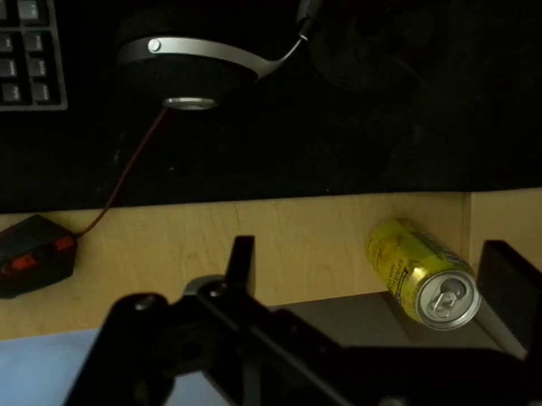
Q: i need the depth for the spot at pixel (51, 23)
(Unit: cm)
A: 34.2 cm.
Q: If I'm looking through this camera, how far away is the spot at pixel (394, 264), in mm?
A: Depth: 356 mm.
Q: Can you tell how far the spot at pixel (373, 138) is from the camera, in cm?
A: I'd estimate 40.0 cm.
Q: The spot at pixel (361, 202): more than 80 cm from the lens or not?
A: no
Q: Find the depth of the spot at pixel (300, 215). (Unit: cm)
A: I'd say 42.1 cm.
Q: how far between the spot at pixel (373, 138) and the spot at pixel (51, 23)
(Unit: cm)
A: About 29.2 cm.
